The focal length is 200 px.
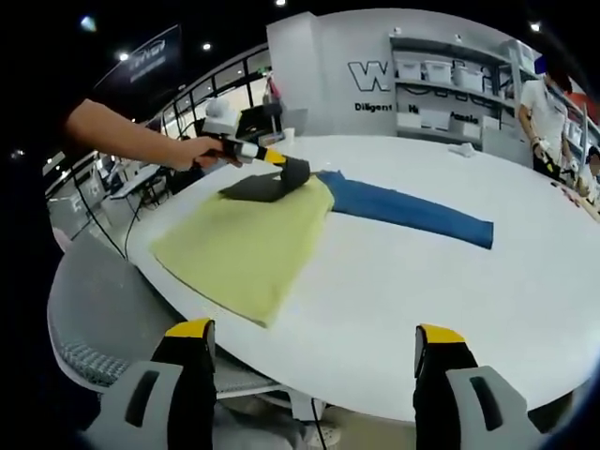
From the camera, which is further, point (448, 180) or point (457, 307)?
point (448, 180)

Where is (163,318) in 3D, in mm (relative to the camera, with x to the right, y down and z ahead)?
(-211, 120, 206)

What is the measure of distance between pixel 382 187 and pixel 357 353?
0.358 meters

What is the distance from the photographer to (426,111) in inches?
64.82

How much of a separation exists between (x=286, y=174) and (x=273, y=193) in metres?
0.084

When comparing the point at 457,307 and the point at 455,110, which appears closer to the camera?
the point at 457,307

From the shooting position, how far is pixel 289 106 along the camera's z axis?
2.364m

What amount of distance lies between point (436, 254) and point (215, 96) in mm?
5026

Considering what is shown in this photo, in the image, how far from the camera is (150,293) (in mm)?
248

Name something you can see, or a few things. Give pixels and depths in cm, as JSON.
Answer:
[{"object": "big white round desk", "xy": [442, 281], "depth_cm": 20.1}, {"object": "garment", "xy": [248, 238], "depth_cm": 32.6}]

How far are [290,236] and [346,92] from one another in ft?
8.958

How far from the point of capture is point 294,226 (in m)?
0.337

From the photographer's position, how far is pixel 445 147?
0.762 meters

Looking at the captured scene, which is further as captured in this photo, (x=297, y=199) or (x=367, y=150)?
(x=367, y=150)

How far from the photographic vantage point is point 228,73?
288.8 centimetres

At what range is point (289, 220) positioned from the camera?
35.5 centimetres

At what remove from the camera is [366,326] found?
17.8cm

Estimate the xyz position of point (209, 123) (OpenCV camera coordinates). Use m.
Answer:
(-0.191, -0.208, 0.293)
